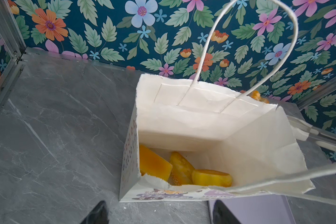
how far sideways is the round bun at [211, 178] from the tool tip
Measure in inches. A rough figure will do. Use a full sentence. Taken left-right from the claw, the round bun at [211, 178] is located 4 in to the right.
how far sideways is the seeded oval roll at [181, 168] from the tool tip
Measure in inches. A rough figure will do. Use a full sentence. Taken left-right from the claw, the seeded oval roll at [181, 168] is located 2 in to the right.
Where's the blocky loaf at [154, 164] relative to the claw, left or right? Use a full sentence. The blocky loaf at [154, 164] is positioned to the gripper's left.
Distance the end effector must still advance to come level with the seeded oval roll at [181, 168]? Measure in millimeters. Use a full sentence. The remaining forward travel before the fingers are even with the seeded oval roll at [181, 168] is 227 mm.
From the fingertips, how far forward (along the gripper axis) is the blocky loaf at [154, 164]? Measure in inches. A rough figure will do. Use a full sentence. Depth-wise, along the approach, the blocky loaf at [154, 164] lies in front of the fingers by 8 in.
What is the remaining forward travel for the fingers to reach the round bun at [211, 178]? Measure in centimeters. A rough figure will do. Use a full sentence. Projected onto the approach axis, the distance from the fingertips to the round bun at [211, 178] comes to 17 cm.
